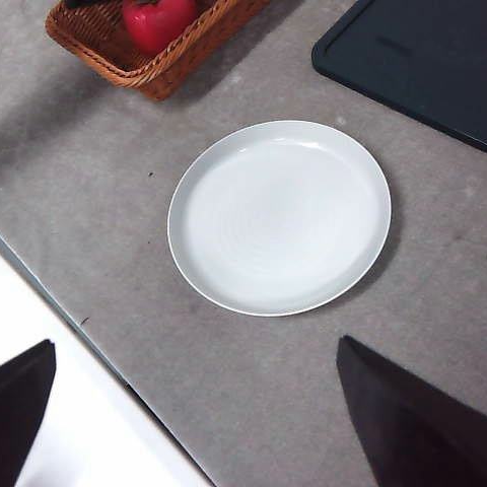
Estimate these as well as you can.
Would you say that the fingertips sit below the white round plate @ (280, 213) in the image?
yes
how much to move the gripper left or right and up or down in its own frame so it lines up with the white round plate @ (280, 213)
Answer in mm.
72 right, 48 down
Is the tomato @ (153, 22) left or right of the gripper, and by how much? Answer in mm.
45 left
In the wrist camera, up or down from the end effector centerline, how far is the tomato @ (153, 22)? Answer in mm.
112 up
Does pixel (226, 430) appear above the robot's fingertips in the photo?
no
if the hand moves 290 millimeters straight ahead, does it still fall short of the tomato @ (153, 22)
yes
